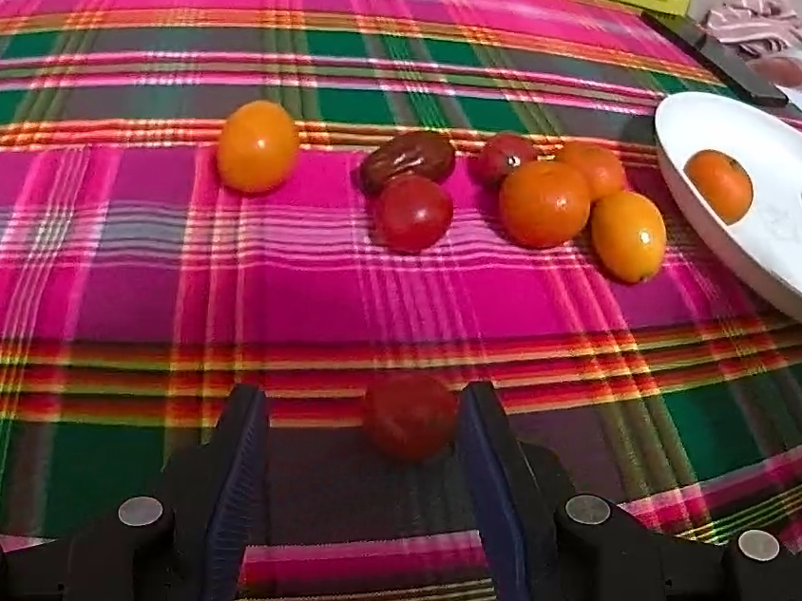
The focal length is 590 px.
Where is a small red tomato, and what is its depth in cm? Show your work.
Location: (407, 408)
Endpoints: (409, 372), (409, 461)
Apparent size = 461 - 372 = 89 px
Actual size ≈ 2.5 cm
Depth = focal length × actual size / apparent size = 590 × 2.5 / 89 = 16.6 cm
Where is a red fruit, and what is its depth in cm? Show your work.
Location: (502, 152)
Endpoints: (472, 177), (525, 138)
Apparent size = √((525 - 472)² + (177 - 138)²) = 66 px
Actual size ≈ 3.0 cm
Depth = focal length × actual size / apparent size = 590 × 3.0 / 66 = 26.8 cm
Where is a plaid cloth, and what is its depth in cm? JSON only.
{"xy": [6, 292], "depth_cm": 18.0}
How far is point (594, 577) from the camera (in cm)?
6.3
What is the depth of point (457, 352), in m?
0.191
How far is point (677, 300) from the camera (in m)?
0.223
